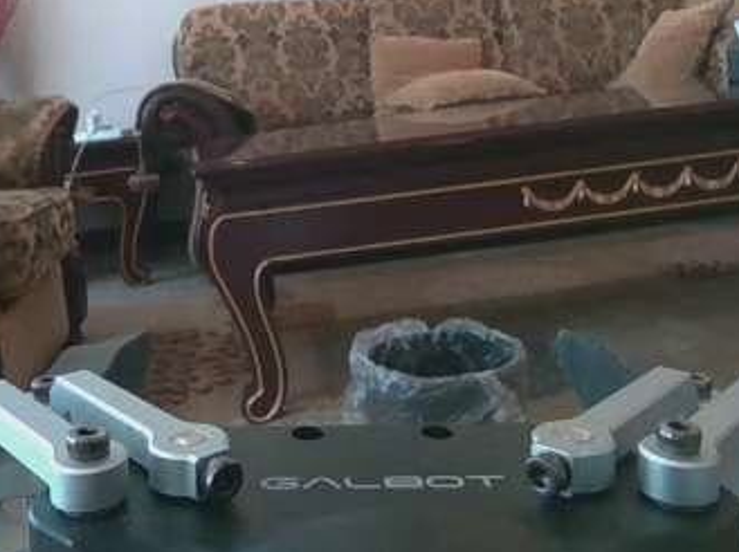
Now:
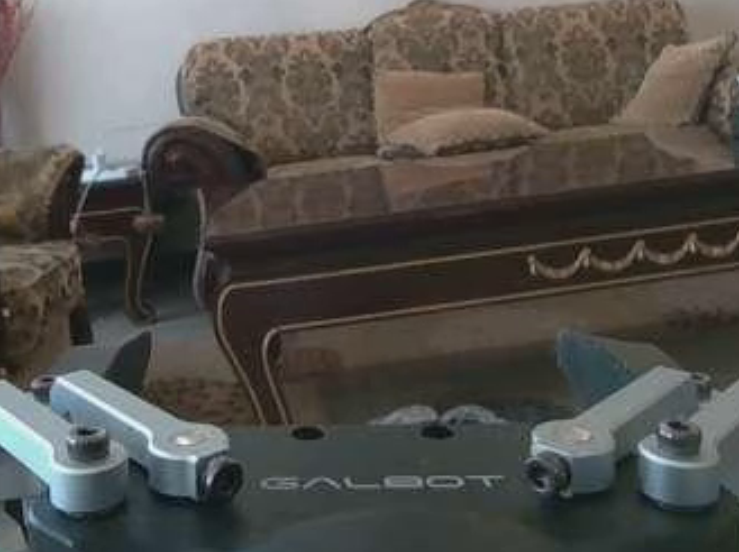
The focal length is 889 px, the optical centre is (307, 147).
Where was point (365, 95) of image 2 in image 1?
[361, 61]
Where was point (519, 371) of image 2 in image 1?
[515, 318]
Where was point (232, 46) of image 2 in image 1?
[228, 11]
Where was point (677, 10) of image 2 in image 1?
out of view
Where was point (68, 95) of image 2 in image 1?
[64, 63]
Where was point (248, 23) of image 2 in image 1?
out of view
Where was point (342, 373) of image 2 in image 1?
[337, 323]
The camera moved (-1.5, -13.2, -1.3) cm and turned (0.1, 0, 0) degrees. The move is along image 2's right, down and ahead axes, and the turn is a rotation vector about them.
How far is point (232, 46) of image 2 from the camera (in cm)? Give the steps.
In image 1: (228, 11)
Lens distortion: small
With the camera's turn undone = (228, 11) rotated by (-0.1, 0, 0) degrees = (228, 13)
Disparity in y = 13 - 46 = -33 px
Pixels from centre = 13 - 147 = -134 px
Depth = (focal length * move down - pixels from centre * move ahead) / disparity = (889 * (-13.2) - (-134) * (-1.3)) / (-33) = (-11734.8 - 174.2) / (-33) = -11909 / (-33) = 360.9 cm
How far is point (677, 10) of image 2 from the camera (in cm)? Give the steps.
In image 1: out of view, so can't triangulate
Depth by eye ≈ 364.3 cm
